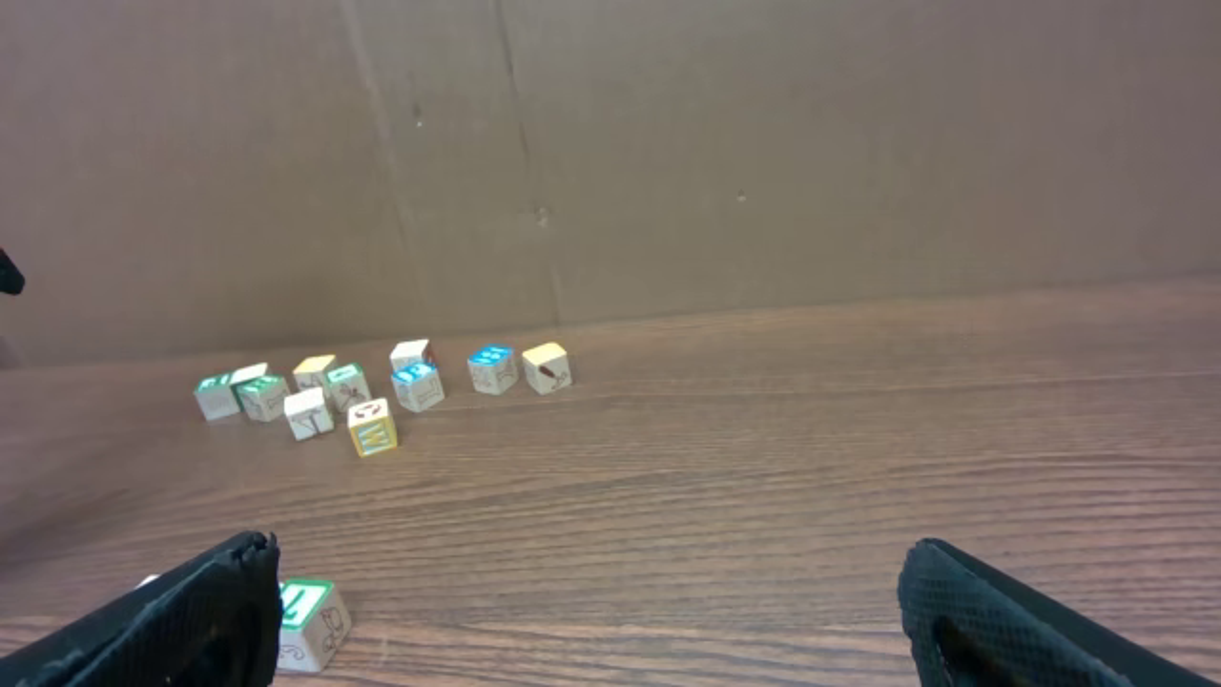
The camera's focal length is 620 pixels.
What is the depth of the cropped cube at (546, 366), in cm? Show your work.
Real span: about 3.9 cm
Edges: (539, 346), (554, 389)
Apparent span = sqrt((554 - 539)^2 + (389 - 346)^2) = 46 px
Distance = focal length * real span / apparent span = 620 * 3.9 / 46 = 52.6 cm
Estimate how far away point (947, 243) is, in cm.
56.6
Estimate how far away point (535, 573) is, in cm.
34.2
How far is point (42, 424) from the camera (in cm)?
62.5
